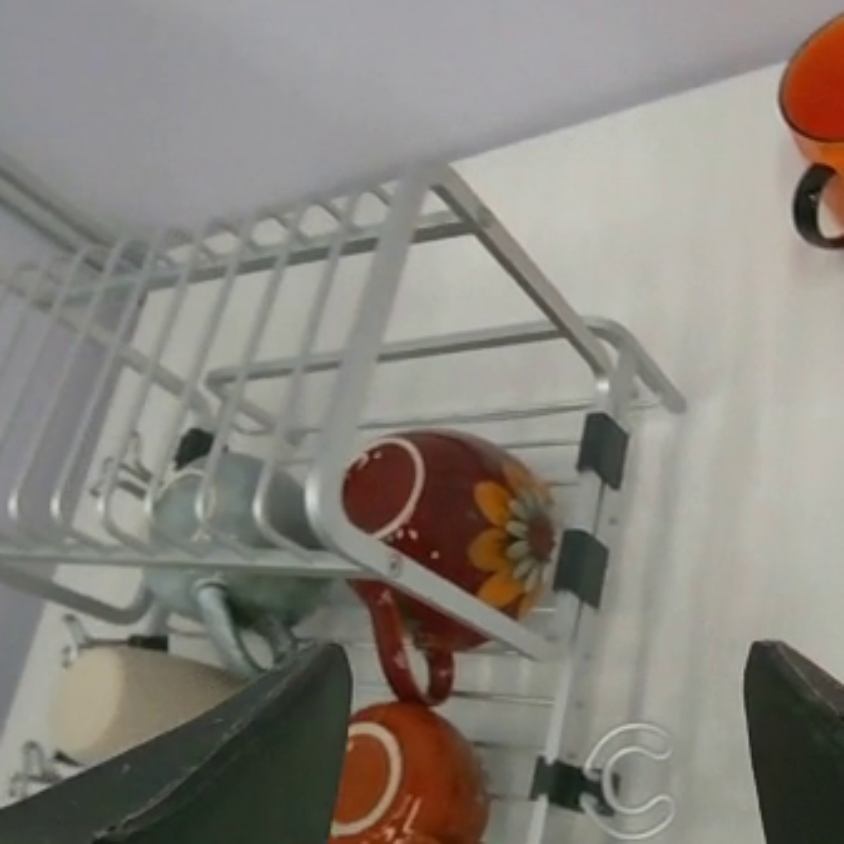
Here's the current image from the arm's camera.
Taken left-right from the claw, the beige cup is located 0.204 metres to the left.
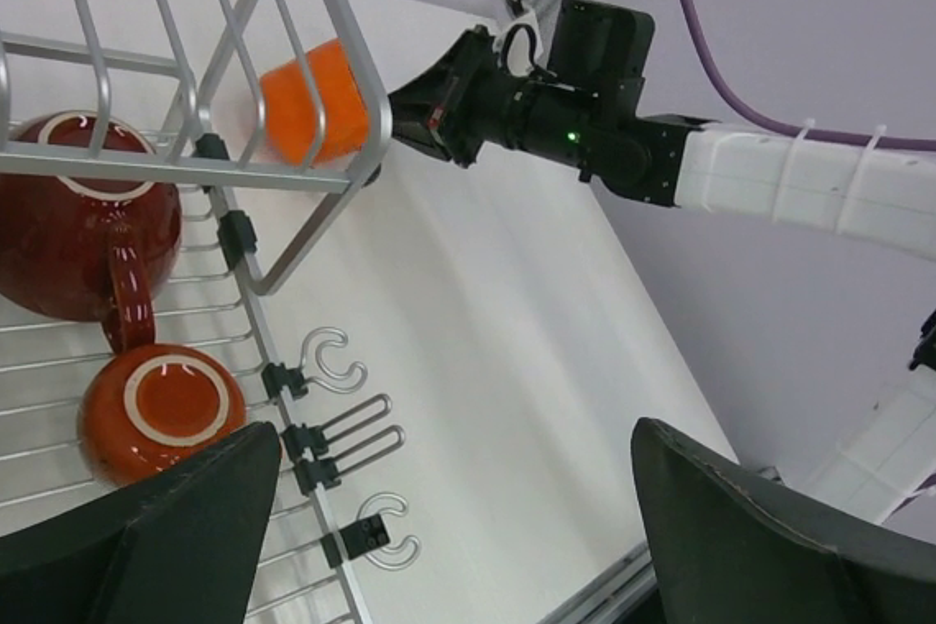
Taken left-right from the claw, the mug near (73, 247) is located 0.194 metres to the left.
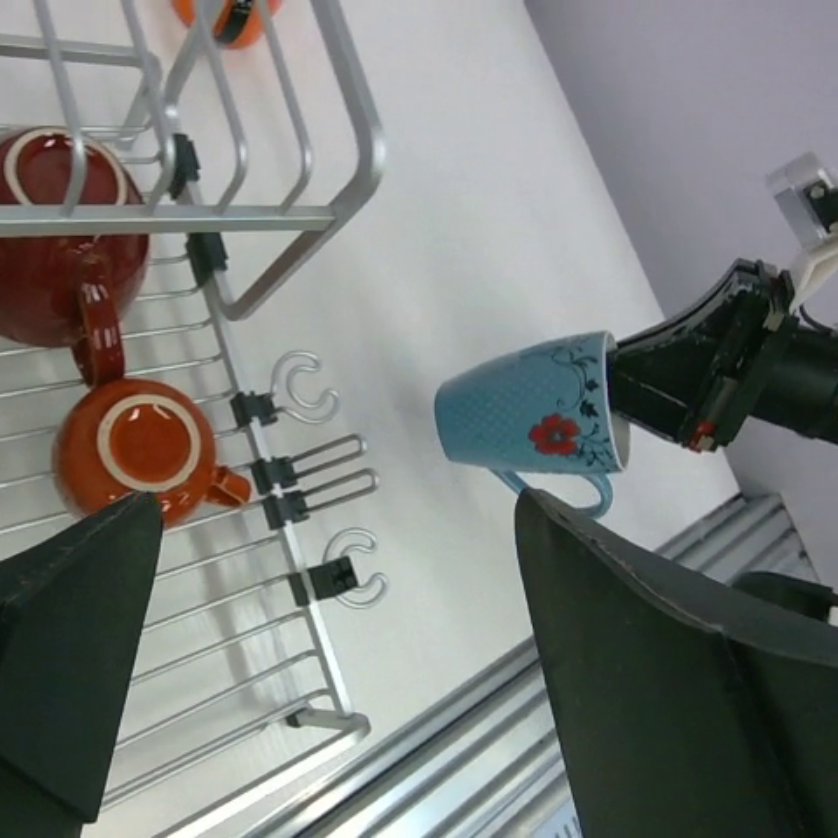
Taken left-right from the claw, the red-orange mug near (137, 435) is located 0.096 metres to the left.
